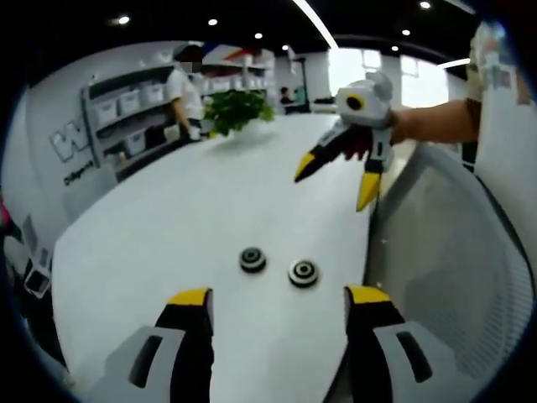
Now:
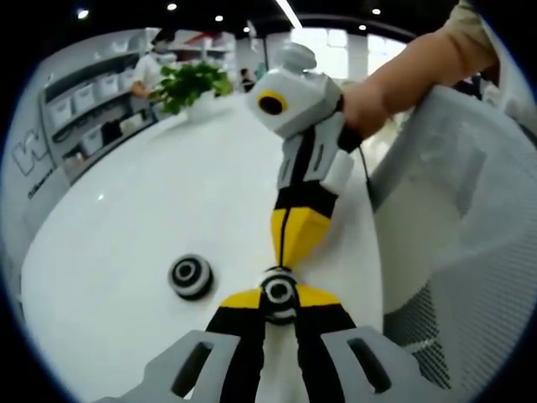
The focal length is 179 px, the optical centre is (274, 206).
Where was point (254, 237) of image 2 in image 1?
[292, 241]
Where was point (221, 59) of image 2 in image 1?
[261, 76]
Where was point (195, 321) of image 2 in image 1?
[251, 284]
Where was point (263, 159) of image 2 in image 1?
[301, 189]
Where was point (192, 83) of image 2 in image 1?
[241, 111]
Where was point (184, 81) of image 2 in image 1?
[234, 109]
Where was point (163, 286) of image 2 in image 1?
[231, 265]
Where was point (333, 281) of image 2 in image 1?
[334, 270]
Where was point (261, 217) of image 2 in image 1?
[297, 230]
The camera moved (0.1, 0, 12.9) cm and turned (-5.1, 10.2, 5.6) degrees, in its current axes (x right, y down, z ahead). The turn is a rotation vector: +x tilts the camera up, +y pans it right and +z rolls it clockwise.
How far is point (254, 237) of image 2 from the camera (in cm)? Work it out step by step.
Match in image 1: (292, 241)
Lens distortion: small
Without the rotation = (292, 241) rotated by (5.1, -10.2, -5.6) degrees = (263, 224)
Parallax in y = 224 - 237 = -13 px
Pixels from centre = 224 - 206 = 18 px
Depth = (focal length * move down - pixels from centre * move ahead) / parallax = (179 * 0 - 18 * 12.9) / (-13) = (0 - 232.2) / (-13) = -232.2 / (-13) = 17.9 cm
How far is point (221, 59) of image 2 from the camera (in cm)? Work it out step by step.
Match in image 1: (261, 76)
Lens distortion: too large to triangulate
Depth by eye ≈ 274.0 cm
